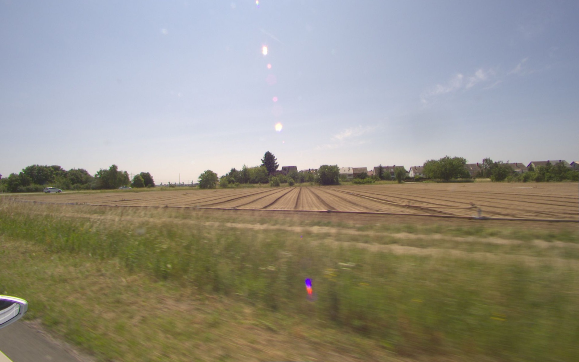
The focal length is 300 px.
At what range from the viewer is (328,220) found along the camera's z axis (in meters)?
10.8

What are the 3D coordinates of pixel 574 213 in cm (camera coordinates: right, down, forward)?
(1233, 113, 1280)

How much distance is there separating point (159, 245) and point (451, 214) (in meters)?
12.6

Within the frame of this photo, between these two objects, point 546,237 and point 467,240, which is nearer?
point 467,240

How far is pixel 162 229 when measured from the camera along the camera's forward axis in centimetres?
662

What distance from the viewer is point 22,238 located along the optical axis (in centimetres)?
901

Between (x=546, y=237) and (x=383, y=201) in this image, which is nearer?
(x=546, y=237)

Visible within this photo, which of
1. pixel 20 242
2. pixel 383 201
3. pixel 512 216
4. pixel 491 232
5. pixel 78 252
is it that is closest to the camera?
pixel 78 252

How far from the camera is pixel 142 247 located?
239 inches

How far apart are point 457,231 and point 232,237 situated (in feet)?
20.1

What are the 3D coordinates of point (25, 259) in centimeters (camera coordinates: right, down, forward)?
(-582, 154, 651)

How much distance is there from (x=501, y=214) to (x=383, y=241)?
9.63 meters

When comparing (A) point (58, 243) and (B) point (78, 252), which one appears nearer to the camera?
(B) point (78, 252)

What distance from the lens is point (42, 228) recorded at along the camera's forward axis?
924 centimetres

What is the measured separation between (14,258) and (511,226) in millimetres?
13423

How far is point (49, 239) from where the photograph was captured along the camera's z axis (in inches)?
326

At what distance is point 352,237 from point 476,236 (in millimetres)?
3213

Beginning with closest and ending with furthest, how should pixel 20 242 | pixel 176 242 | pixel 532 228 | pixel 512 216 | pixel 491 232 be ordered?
1. pixel 176 242
2. pixel 491 232
3. pixel 20 242
4. pixel 532 228
5. pixel 512 216

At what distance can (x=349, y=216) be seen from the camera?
12414 mm

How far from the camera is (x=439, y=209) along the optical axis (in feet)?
51.2

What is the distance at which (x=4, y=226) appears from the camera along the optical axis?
10.5m

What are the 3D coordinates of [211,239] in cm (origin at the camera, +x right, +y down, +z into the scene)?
(-146, 95, 552)

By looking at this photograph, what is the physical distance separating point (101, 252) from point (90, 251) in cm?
59
